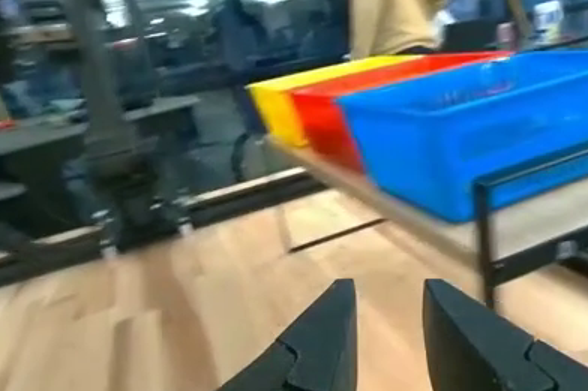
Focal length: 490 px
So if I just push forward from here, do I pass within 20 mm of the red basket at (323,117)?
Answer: No.
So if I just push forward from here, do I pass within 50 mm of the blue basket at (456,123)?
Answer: Yes.
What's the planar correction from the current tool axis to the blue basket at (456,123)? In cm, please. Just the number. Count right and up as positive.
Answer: 3.2, 2.1
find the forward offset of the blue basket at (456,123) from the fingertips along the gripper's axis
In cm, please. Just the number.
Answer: 10.6
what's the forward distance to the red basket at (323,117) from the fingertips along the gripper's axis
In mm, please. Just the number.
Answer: 258
